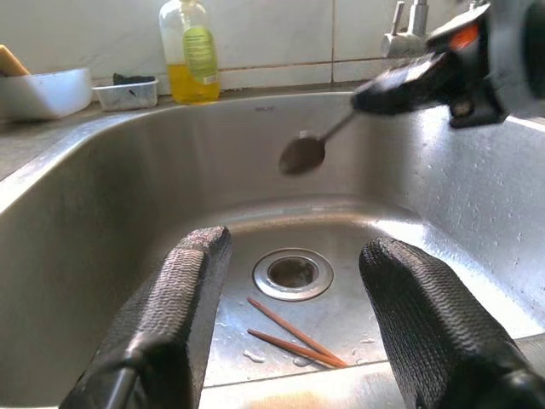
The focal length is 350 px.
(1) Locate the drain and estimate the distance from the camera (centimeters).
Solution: (291, 271), 46.1 centimeters
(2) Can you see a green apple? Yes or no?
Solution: no
